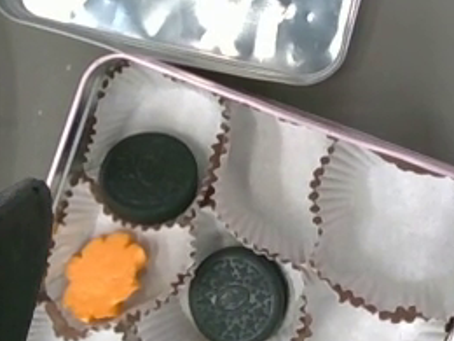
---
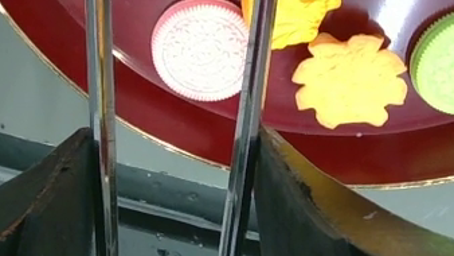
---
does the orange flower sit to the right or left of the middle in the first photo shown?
left
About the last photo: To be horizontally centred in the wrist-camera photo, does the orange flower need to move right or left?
left
